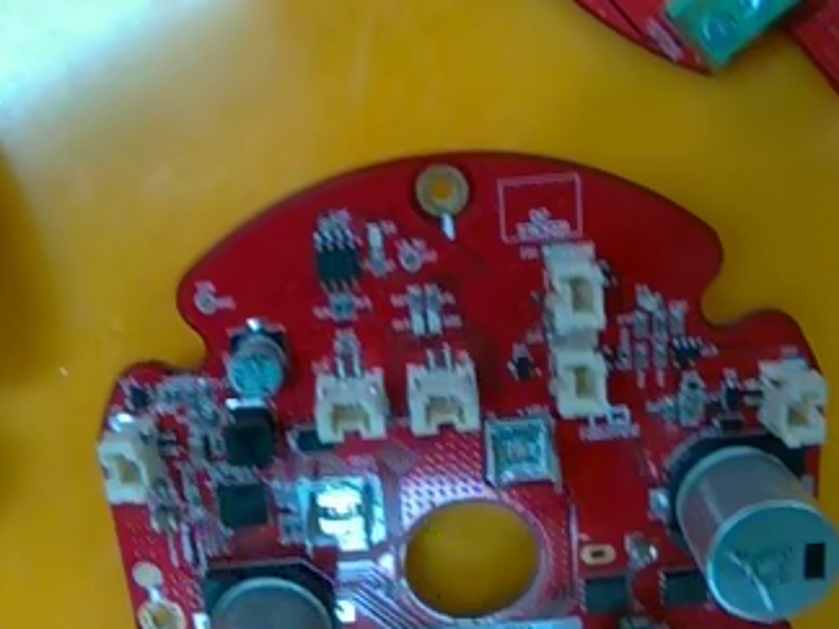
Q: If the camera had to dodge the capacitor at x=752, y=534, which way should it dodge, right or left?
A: Left.
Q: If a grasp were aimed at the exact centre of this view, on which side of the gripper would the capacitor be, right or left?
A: Right.
